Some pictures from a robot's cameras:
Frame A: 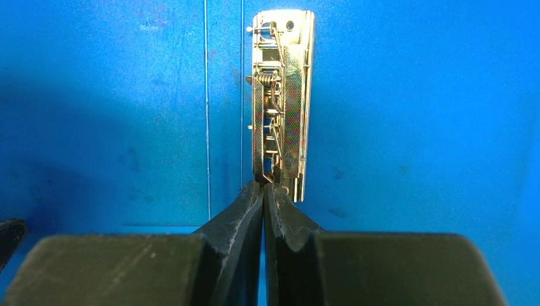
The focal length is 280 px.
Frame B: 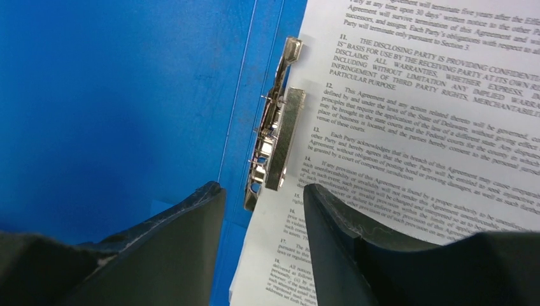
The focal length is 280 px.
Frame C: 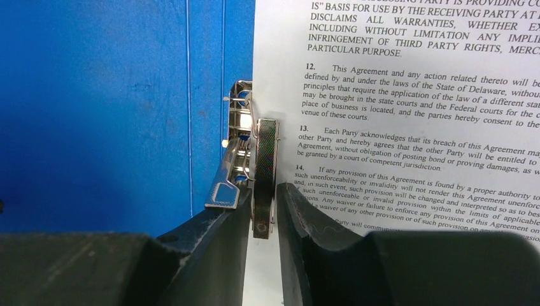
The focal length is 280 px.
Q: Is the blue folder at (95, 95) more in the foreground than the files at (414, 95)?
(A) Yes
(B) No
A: (B)
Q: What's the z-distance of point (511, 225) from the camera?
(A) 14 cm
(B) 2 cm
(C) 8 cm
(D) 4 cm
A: (A)
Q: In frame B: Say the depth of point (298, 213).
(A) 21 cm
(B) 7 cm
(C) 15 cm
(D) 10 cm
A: (A)
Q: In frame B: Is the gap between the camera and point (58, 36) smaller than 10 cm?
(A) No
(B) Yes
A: (A)
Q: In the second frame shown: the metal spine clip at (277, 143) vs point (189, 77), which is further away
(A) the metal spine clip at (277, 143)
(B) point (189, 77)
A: (B)
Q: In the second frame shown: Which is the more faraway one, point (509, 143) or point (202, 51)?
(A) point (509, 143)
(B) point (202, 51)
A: (B)
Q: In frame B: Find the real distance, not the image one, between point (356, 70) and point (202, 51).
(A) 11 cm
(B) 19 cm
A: (A)
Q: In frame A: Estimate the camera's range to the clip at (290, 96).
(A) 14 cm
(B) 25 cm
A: (A)
